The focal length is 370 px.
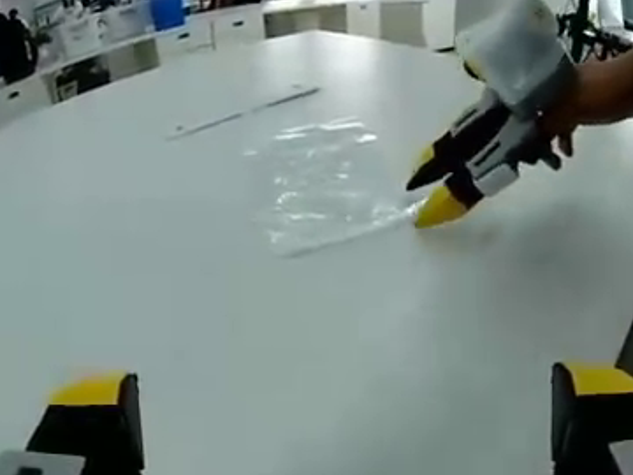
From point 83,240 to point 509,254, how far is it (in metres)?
0.407

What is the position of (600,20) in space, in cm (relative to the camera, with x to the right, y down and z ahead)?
(62.9, -46.5, 53.3)

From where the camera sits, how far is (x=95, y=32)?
1.724 metres

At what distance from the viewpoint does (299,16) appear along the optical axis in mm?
2880

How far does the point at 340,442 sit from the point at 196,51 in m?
2.538

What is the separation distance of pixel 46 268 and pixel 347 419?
0.315 metres

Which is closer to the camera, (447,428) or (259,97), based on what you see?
(447,428)

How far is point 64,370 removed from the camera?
215mm

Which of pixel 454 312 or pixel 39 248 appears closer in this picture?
pixel 454 312

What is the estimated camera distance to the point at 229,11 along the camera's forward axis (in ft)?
8.312

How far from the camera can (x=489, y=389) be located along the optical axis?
193 millimetres

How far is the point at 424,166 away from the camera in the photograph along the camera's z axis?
329mm

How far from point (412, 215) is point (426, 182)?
1.38 inches

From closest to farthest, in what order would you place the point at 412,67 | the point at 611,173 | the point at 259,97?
1. the point at 611,173
2. the point at 259,97
3. the point at 412,67

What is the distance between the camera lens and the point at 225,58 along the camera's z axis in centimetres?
93.1

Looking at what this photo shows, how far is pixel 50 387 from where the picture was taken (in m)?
0.202

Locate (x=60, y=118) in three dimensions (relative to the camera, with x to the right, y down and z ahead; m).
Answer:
(-0.617, -0.261, 0.697)

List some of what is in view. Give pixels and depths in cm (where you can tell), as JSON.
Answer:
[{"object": "thin long strip", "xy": [243, 113], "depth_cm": 56.7}, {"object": "clear plastic zip bag", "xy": [324, 180]}, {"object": "round white table", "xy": [120, 236], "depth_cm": 33.6}]
